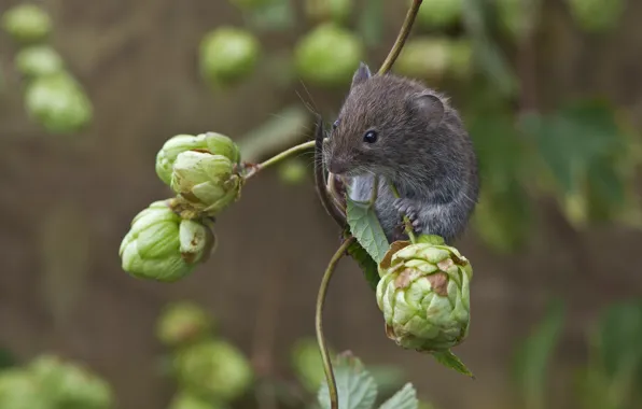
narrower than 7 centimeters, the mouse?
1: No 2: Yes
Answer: 2: Yes
